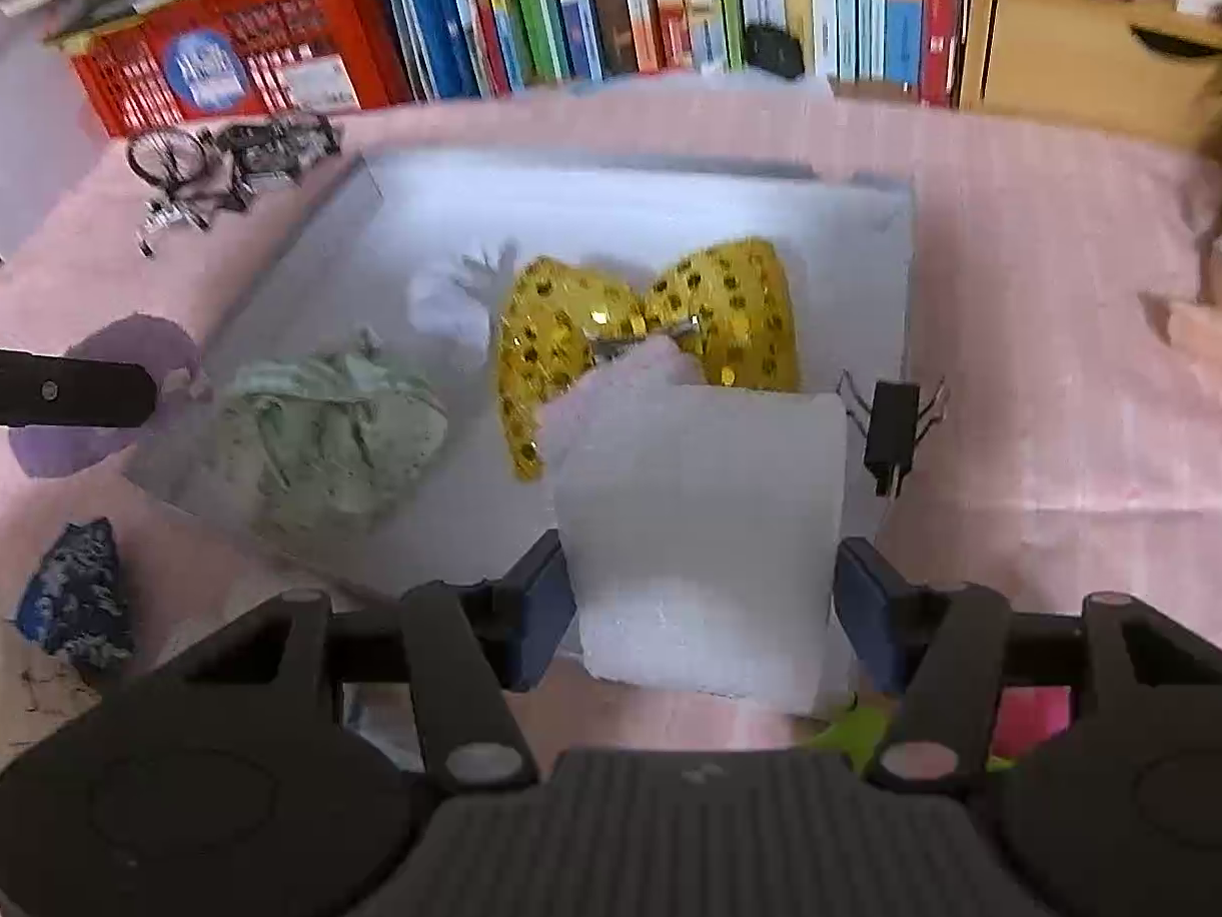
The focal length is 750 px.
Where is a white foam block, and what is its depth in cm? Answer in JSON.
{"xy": [700, 501], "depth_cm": 12.2}
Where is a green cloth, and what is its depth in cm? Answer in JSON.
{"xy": [338, 432], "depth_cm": 22.8}
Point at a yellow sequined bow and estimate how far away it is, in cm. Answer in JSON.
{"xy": [722, 302], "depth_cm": 25.8}
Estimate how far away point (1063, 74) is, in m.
0.372
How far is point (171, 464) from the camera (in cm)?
25.5
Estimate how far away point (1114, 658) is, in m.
0.069
